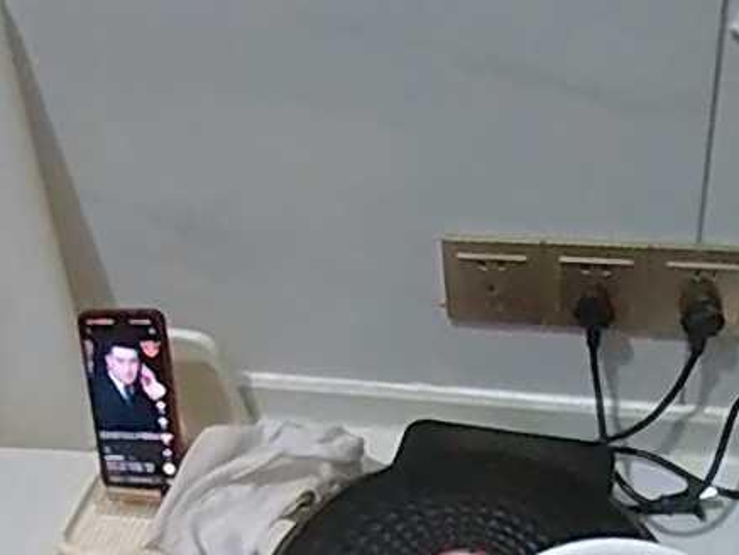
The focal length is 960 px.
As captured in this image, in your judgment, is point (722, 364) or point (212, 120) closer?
point (722, 364)

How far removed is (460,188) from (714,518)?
1.360 ft

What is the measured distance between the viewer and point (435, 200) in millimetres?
1018

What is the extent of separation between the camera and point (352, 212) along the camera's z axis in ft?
3.33

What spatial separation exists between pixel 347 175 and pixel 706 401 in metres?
0.42

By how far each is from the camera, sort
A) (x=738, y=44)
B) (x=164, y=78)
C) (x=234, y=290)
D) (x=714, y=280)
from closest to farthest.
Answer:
(x=738, y=44) → (x=714, y=280) → (x=164, y=78) → (x=234, y=290)

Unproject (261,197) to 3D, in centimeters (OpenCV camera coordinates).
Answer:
(-11.1, -8.3, 99.0)

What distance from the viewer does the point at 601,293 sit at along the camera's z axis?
795 millimetres

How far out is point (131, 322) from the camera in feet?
2.66

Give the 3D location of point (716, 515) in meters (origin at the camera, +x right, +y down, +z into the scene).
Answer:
(0.296, 0.203, 0.807)

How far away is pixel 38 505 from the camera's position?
96.0 centimetres

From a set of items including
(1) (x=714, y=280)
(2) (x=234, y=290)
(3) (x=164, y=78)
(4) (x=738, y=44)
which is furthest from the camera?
(2) (x=234, y=290)

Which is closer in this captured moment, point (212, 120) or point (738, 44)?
point (738, 44)

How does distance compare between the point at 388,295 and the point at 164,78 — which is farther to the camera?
the point at 388,295

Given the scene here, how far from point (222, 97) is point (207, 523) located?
0.40 m

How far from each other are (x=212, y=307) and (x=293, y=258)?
0.10 meters

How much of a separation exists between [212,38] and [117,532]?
1.511 feet

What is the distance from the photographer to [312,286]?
1.03 meters

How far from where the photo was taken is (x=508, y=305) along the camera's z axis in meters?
0.82

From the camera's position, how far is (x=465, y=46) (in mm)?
957

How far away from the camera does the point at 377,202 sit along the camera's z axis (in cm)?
101.4

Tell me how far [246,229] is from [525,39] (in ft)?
1.13

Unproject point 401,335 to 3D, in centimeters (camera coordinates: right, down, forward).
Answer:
(3.5, 6.4, 104.3)
